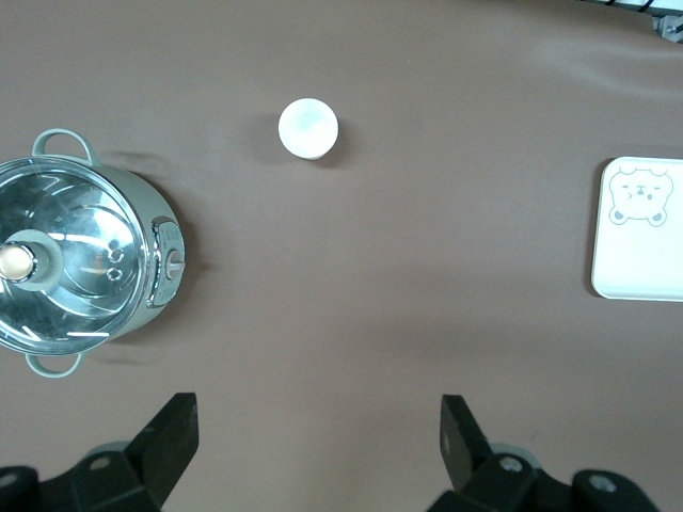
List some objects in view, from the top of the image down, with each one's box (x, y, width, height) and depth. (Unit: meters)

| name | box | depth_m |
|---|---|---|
| white cup | [279, 98, 59, 62] | 0.545 |
| electric pot with lid | [0, 129, 185, 249] | 0.568 |
| white tray | [592, 157, 91, 144] | 0.648 |

